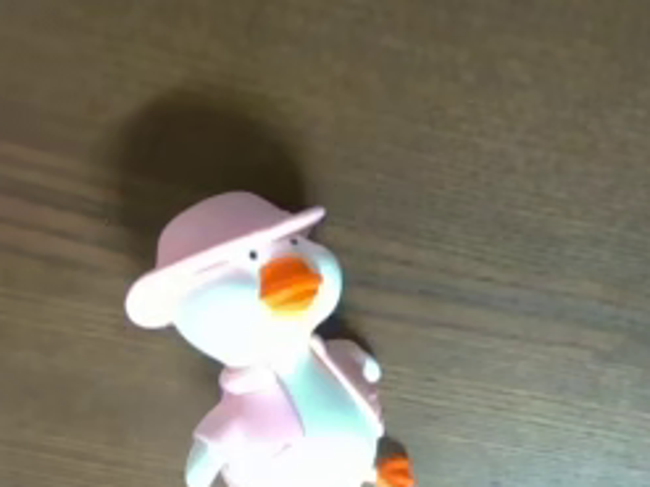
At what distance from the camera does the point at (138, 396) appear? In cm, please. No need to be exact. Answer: 31
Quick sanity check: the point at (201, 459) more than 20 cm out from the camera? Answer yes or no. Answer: Yes.
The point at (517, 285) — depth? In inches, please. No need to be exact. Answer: 12
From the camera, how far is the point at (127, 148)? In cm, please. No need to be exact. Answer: 30
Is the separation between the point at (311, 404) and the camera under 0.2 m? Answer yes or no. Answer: No.
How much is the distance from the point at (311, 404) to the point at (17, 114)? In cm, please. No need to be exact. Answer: 14
